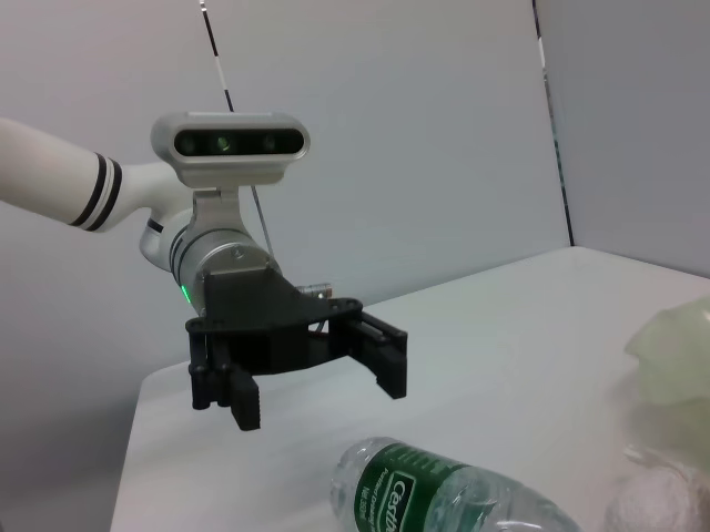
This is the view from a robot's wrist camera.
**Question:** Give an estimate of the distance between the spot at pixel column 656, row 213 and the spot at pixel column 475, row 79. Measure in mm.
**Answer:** About 275 millimeters, straight-line.

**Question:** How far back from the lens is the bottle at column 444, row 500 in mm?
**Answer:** The bottle at column 444, row 500 sits about 336 millimeters away.

